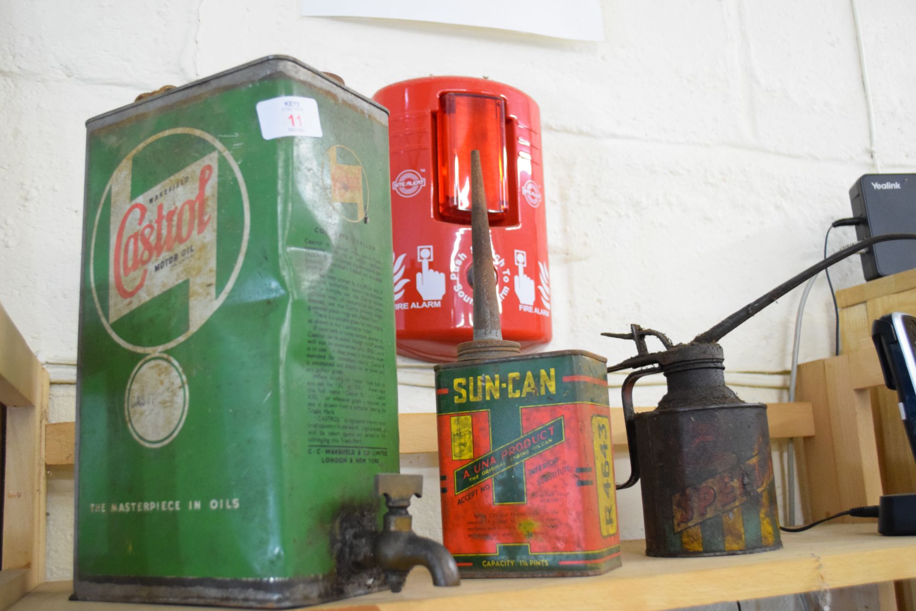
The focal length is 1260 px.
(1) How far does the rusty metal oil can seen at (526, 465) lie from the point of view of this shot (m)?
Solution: Approximately 0.772 m.
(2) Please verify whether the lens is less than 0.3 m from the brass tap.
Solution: No
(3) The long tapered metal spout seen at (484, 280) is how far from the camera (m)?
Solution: That's 0.839 m.
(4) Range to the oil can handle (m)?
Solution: About 0.898 m.
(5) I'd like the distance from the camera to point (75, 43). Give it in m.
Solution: 0.997 m or so.
